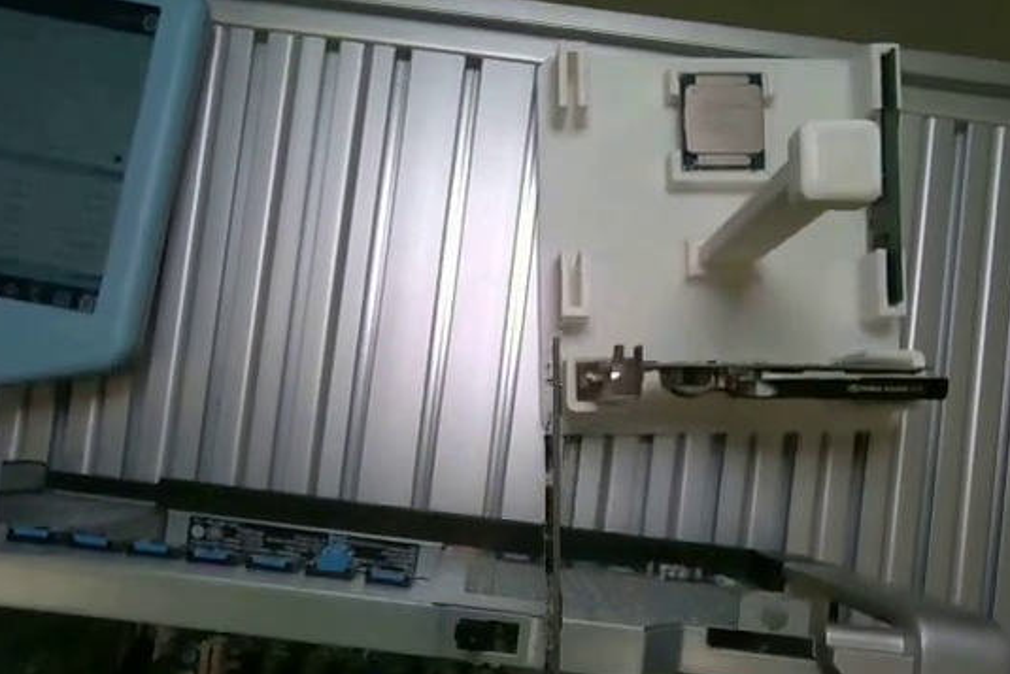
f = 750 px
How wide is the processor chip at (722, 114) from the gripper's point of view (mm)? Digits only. 43
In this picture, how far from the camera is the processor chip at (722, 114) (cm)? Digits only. 39.6
